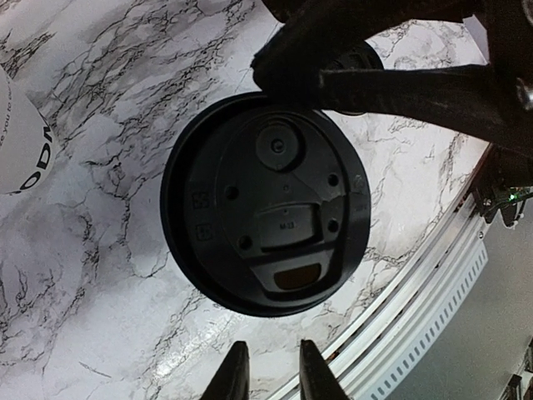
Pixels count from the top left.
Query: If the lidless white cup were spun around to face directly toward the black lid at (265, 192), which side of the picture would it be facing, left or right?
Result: Right
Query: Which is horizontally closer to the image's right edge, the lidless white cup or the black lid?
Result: The black lid
